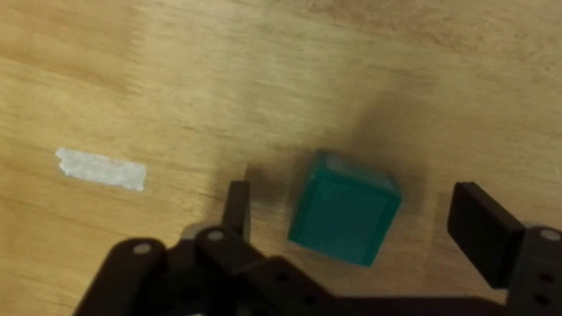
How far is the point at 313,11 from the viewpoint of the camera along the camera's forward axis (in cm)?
15.8

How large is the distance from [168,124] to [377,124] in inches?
3.39

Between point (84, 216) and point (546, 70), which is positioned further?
point (84, 216)

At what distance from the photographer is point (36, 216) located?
19.6 centimetres

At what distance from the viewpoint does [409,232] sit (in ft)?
0.577

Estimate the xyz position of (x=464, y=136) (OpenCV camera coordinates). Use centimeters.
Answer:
(7.1, -0.8, 16.3)

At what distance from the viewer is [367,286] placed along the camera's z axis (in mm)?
185

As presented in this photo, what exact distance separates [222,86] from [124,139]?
0.164ft

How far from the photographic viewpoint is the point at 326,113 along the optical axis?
0.548ft

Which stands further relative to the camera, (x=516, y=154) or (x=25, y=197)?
(x=25, y=197)

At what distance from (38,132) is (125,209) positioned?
5.0 centimetres

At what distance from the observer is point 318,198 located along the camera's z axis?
0.505ft

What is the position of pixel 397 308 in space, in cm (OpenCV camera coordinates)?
(2.6, 3.3, 9.2)

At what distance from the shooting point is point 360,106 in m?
0.165

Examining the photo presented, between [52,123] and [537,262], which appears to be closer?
[537,262]

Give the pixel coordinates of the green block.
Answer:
(345,220)

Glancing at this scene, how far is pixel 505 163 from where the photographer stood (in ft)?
0.538

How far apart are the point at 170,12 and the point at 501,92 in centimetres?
13.0

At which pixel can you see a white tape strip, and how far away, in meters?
(103, 168), 0.185 meters
